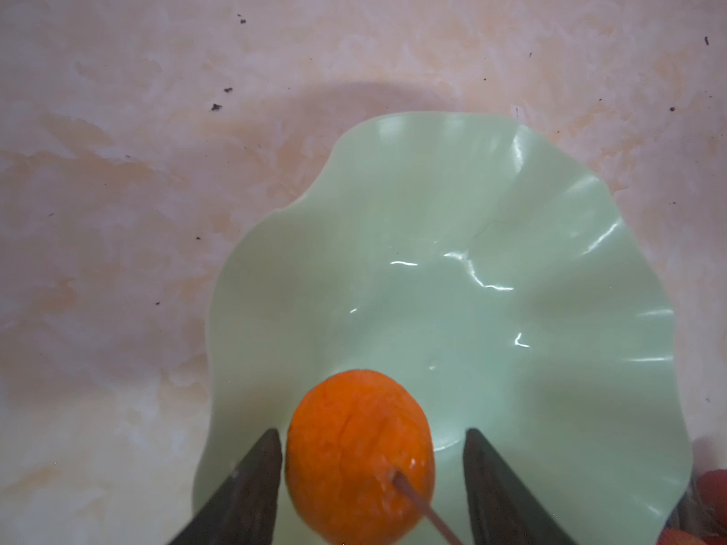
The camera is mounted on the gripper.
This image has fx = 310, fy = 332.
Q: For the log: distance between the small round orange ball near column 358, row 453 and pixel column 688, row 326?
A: about 31.6 centimeters
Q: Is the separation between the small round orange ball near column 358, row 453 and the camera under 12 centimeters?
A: yes
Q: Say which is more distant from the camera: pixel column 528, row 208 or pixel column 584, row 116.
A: pixel column 584, row 116
